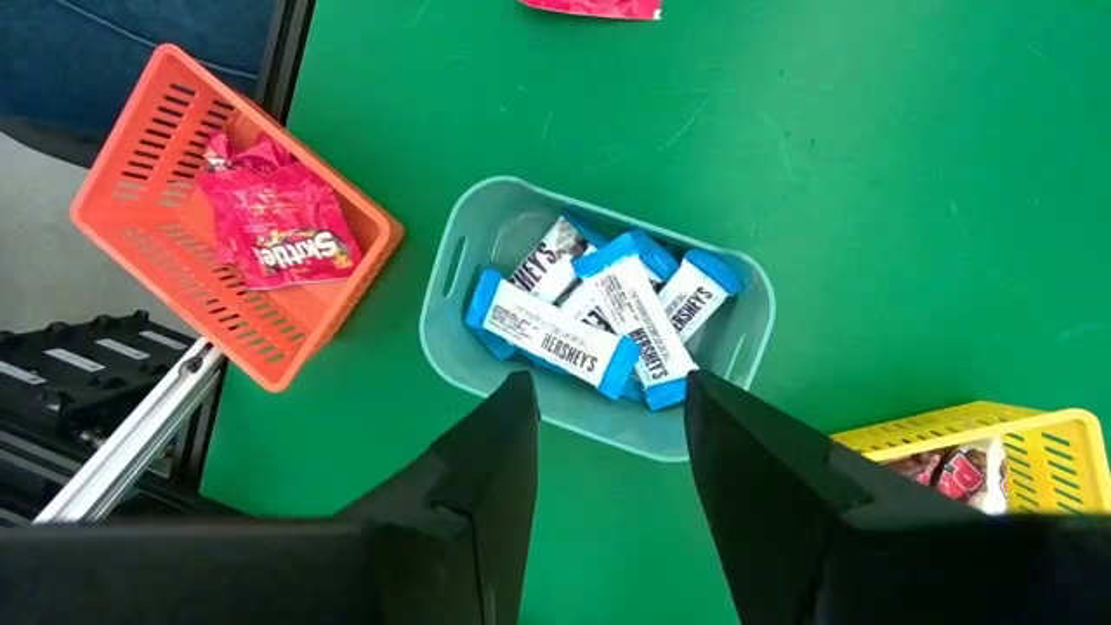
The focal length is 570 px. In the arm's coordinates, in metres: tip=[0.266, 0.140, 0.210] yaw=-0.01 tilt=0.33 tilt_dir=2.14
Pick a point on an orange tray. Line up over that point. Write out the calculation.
Orange tray: at (165, 261)
Spot straight below the gripper: (641, 320)
Gap right in the image ≈ -0.263 m
Gap up in the image ≈ 0.028 m
Image right, in the arm's axes = (cos(yaw), sin(yaw)) = (cos(-0.01), sin(-0.01)) = (1.000, -0.010)
Image up, in the arm's axes = (-sin(yaw), cos(yaw)) = (0.010, 1.000)
Move = gap right · image right + gap up · image up = -0.263 · (1.000, -0.010) + 0.028 · (0.010, 1.000) = (-0.263, 0.031) m
New position = tip + move = (0.266, 0.140) + (-0.263, 0.031) = (0.003, 0.171) m
Distance to move = √((-0.263)² + 0.031²) = 0.265 m
Lined up to begin with (within 0.02 m)? 0.265 ≥ 0.02, so no
